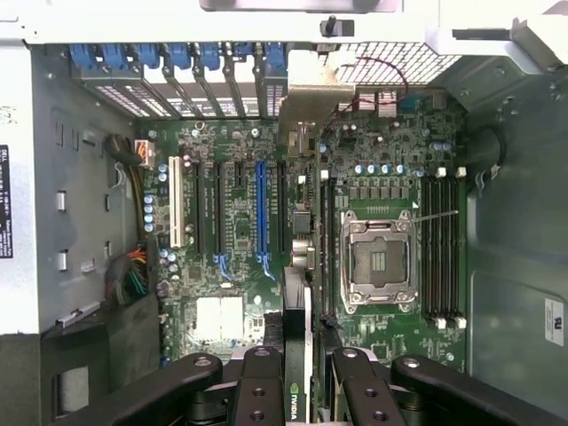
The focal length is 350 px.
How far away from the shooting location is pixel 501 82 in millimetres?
244

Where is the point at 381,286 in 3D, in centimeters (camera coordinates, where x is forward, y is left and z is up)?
(34.7, -9.7, -6.9)

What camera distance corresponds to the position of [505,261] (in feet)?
0.959

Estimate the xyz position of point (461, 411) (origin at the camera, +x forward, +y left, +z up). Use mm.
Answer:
(84, -43, -48)

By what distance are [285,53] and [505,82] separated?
155mm

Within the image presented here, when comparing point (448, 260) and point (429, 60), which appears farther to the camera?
point (448, 260)

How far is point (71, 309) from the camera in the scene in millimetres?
229

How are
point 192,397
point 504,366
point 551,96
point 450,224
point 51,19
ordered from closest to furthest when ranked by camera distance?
point 192,397
point 51,19
point 551,96
point 504,366
point 450,224

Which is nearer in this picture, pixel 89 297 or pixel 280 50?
pixel 280 50

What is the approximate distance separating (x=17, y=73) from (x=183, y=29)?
0.322 feet

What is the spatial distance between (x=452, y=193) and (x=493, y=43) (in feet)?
0.530

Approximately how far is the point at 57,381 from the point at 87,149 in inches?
6.15

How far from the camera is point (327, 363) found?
112 mm

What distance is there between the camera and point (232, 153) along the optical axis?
343mm

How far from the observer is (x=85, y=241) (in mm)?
251

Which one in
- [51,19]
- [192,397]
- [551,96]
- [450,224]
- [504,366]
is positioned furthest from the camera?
[450,224]

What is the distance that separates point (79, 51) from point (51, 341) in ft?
0.583

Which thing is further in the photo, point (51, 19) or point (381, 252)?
point (381, 252)

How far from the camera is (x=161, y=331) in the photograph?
0.344 meters

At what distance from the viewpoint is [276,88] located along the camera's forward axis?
257 mm

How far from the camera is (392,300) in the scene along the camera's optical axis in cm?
34.7

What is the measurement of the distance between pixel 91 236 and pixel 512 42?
0.314 m

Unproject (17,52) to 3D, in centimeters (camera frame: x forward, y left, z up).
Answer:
(19.6, 15.0, 9.3)
